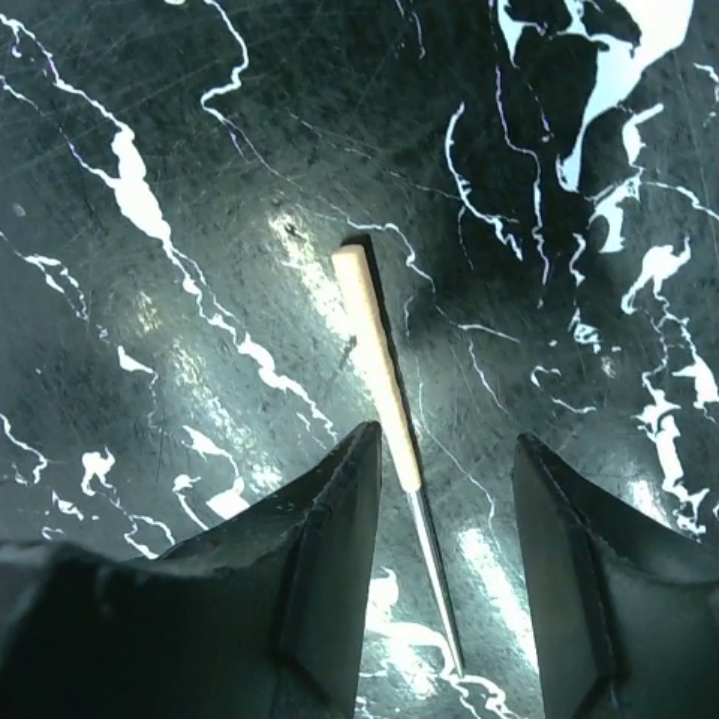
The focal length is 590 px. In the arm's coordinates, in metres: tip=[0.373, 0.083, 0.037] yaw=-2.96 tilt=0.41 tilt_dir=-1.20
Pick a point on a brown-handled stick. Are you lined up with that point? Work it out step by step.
Brown-handled stick: pixel (349, 261)
Going straight down, the gripper lands at: (449, 388)
Error right in the picture ≈ -0.026 m
Error up in the picture ≈ 0.040 m
Picture right, in the arm's axes = (cos(yaw), sin(yaw)) = (cos(-2.96), sin(-2.96)) = (-0.984, -0.181)
Picture up, in the arm's axes = (-sin(yaw), cos(yaw)) = (0.181, -0.984)
Move = error right · picture right + error up · picture up = -0.026 · (-0.984, -0.181) + 0.040 · (0.181, -0.984) = (0.033, -0.035) m
New position = tip + move = (0.373, 0.083) + (0.033, -0.035) = (0.406, 0.048) m
Distance to move = √(0.033² + (-0.035)²) = 0.048 m
Lined up (within 0.02 m)? 0.048 ≥ 0.02, so no
